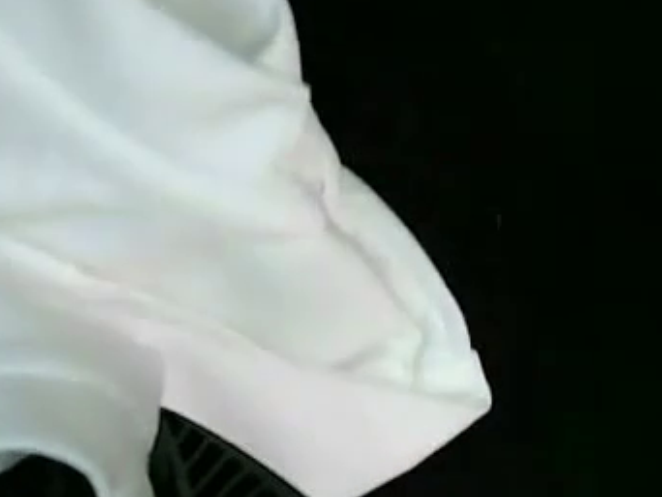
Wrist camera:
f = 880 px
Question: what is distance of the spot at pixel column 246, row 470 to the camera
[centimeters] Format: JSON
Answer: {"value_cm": 12.1}

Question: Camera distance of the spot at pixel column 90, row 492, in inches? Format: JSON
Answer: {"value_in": 4.9}

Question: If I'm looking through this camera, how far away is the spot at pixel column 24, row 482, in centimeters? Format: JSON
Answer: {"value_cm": 11.4}

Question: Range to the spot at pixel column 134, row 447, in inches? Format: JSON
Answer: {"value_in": 5.2}

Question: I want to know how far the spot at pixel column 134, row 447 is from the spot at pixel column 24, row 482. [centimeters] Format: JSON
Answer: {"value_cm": 2.2}

